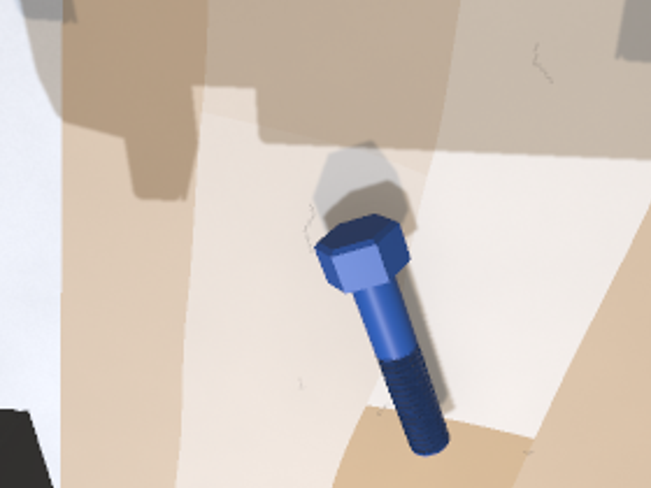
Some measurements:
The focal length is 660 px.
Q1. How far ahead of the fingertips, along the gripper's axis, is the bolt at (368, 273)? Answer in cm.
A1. 4.2

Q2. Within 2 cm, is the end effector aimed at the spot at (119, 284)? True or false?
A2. False

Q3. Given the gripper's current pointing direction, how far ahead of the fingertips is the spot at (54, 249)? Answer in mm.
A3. 61

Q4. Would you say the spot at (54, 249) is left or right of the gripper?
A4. left

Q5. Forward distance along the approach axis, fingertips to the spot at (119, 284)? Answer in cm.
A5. 6.0

